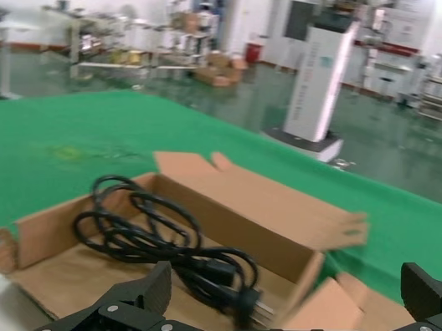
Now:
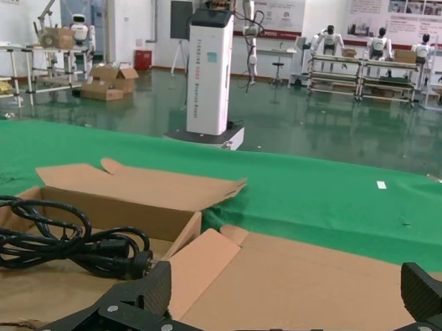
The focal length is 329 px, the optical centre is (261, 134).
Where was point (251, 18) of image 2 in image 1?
[374, 28]
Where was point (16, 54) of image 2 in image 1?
[149, 32]
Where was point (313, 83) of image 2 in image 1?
[422, 106]
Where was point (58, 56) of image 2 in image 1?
[181, 38]
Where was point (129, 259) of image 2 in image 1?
[236, 293]
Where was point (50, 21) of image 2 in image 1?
[182, 6]
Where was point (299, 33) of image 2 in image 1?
[416, 51]
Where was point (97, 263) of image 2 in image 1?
[199, 284]
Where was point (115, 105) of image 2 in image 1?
[220, 92]
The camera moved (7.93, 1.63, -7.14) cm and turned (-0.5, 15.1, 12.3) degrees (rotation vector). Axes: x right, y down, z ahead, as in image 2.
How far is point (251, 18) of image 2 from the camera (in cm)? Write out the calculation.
In image 1: (374, 28)
Lens distortion: small
With the camera's turn undone = (374, 28) rotated by (0.5, -15.1, -12.3) degrees = (260, 18)
Disparity in x = 260 - 251 = 9 px, too small to triangulate
Depth ~ 269.7 cm
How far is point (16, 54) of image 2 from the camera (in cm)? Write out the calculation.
In image 1: (149, 32)
Lens distortion: small
With the camera's turn undone = (149, 32) rotated by (0.5, -15.1, -12.3) degrees = (16, 54)
Disparity in x = 16 - 16 = 0 px, too small to triangulate
Depth ~ 445.9 cm
